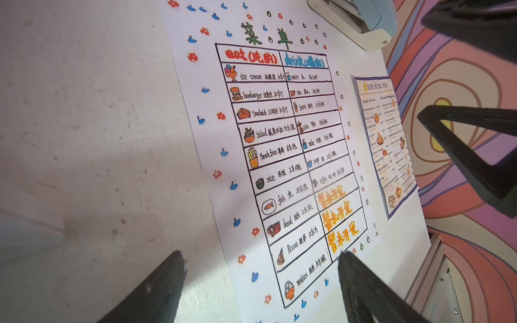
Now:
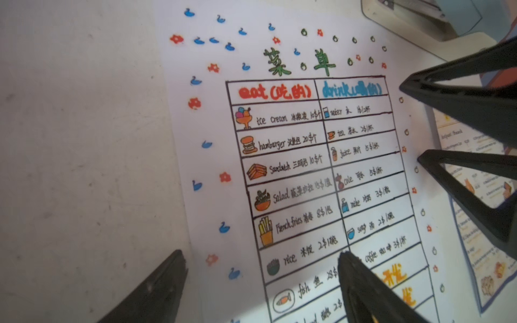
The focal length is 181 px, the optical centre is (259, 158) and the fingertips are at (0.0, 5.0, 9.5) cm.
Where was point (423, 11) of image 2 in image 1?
[347, 8]
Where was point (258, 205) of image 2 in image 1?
[246, 138]
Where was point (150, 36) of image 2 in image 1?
out of view
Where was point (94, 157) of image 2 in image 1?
[111, 84]
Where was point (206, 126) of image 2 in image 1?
[203, 76]
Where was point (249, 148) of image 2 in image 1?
[236, 96]
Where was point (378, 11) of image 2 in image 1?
[318, 4]
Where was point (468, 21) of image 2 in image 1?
[374, 20]
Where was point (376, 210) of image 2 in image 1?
[324, 149]
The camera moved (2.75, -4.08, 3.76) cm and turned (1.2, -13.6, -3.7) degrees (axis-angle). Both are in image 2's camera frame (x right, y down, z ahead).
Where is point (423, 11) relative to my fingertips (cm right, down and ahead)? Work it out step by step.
In image 1: (347, 8)
Lens distortion: small, but non-square pixels can throw off triangulation
Depth ~ 17.2 cm
Right of the camera ~ 15.7 cm
Down from the camera ~ -13.2 cm
Offset = (right, down, depth) - fingertips = (15.7, -13.2, 17.2) - (0.0, 5.0, 9.5) = (15.7, -18.2, 7.7) cm
Between the fingers? no
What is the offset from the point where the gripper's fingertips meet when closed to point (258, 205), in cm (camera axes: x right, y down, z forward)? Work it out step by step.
In image 1: (246, 138)
Lens distortion: small
With the camera's turn undone = (246, 138) rotated by (-1.2, 13.6, 3.7) degrees = (290, 142)
Shift in y = 142 - 205 = -63 px
Pixels from centre = 142 - 158 = -16 px
Depth = (focal length * move down - pixels from centre * move ahead) / shift = (181 * (-4.08) - (-16) * 3.76) / (-63) = (-738.48 - (-60.16)) / (-63) = -678.32 / (-63) = 10.8 cm
Right of the camera ~ -0.1 cm
Down from the camera ~ 2.6 cm
Offset = (right, down, depth) - fingertips = (-0.1, 2.6, 10.8) - (0.0, 5.0, 9.5) = (-0.1, -2.4, 1.3) cm
Between the fingers? no
